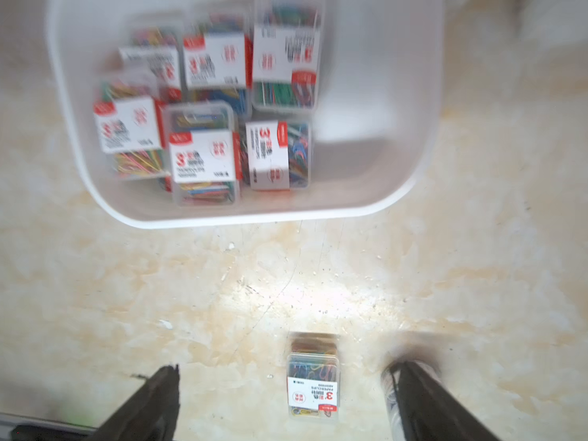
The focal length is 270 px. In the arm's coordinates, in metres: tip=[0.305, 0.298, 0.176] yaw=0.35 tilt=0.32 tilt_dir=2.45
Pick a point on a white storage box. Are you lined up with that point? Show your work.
White storage box: pixel (379, 100)
Where the gripper would land: (315, 256)
Offset right in the image ≈ 0.048 m
Offset up in the image ≈ 0.126 m
Image right, in the arm's axes = (cos(yaw), sin(yaw)) = (cos(0.35), sin(0.35)) = (0.939, 0.343)
Image up, in the arm's axes = (-sin(yaw), cos(yaw)) = (-0.343, 0.939)
Move = offset right × image right + offset up × image up = 0.048 × (0.939, 0.343) + 0.126 × (-0.343, 0.939) = (0.002, 0.135) m
Target = tip + move = (0.305, 0.298) + (0.002, 0.135) = (0.307, 0.433) m
Length of the move = √(0.002² + 0.135²) = 0.135 m
Lined up (within 0.02 m)? 0.135 ≥ 0.02, so no
